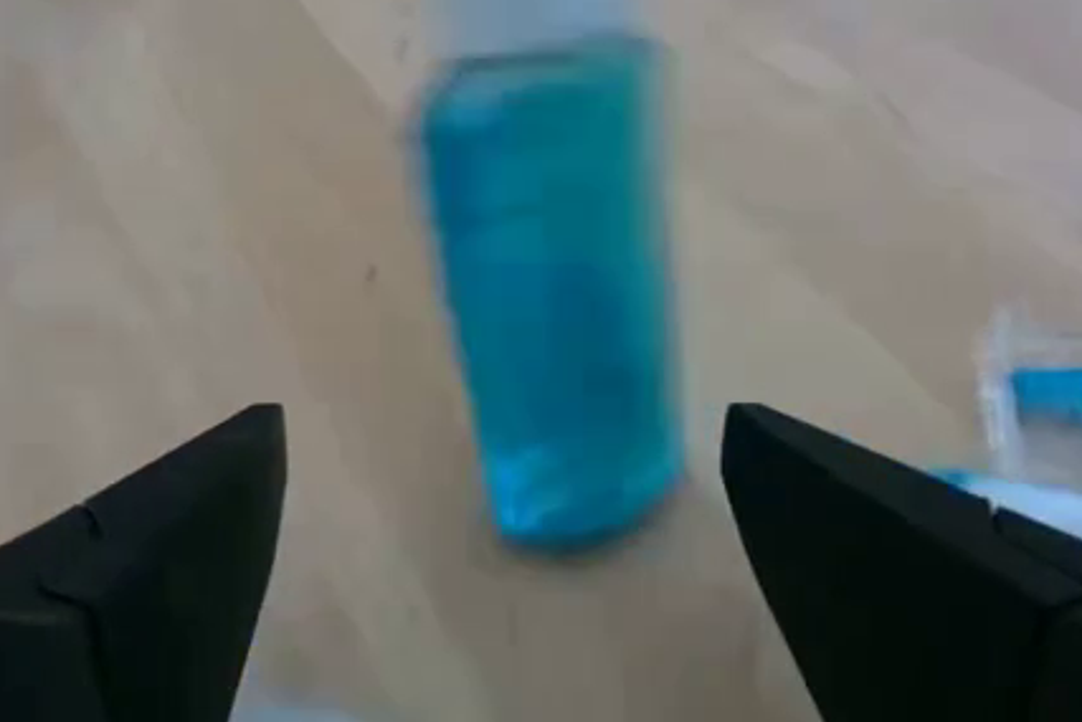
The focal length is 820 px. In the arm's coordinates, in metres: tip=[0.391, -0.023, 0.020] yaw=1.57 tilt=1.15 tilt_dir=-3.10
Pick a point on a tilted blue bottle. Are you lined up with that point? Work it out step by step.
Tilted blue bottle: at (556, 343)
Going straight down, the gripper lands at: (504, 490)
Error right in the image ≈ 0.008 m
Error up in the image ≈ 0.009 m
Image right, in the arm's axes = (cos(yaw), sin(yaw)) = (cos(1.57), sin(1.57)) = (0.001, 1.000)
Image up, in the arm's axes = (-sin(yaw), cos(yaw)) = (-1.000, 0.001)
Move = error right * image right + error up * image up = 0.008 * (0.001, 1.000) + 0.009 * (-1.000, 0.001) = (-0.009, 0.008) m
Target = tip + move = (0.391, -0.023) + (-0.009, 0.008) = (0.382, -0.015) m
Length of the move = sqrt((-0.009)^2 + 0.008^2) = 0.012 m
Lined up (within 0.02 m)? 0.012 < 0.02, so yes
